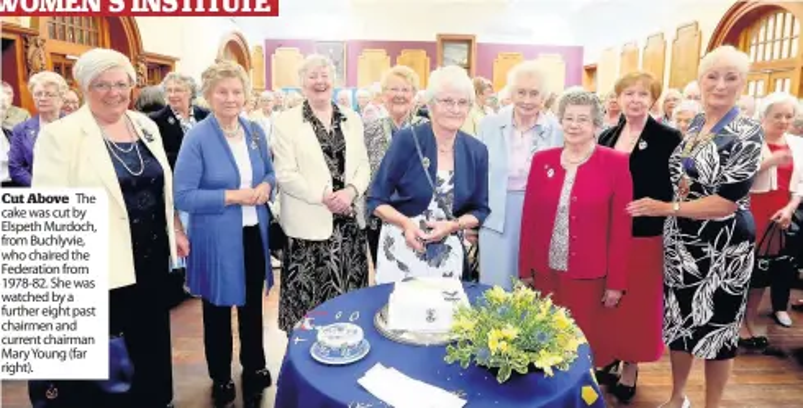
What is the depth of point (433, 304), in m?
1.562
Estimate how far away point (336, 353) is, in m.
1.424
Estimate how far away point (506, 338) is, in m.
1.326
